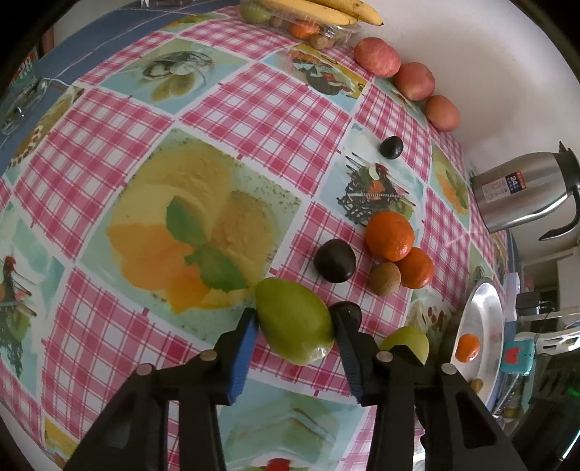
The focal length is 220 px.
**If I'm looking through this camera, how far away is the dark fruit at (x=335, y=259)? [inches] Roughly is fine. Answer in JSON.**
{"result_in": 5}

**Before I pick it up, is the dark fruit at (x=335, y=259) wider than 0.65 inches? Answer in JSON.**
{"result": true}

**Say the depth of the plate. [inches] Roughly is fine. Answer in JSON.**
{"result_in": 9}

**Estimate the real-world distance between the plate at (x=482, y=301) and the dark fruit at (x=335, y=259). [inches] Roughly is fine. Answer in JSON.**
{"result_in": 11}

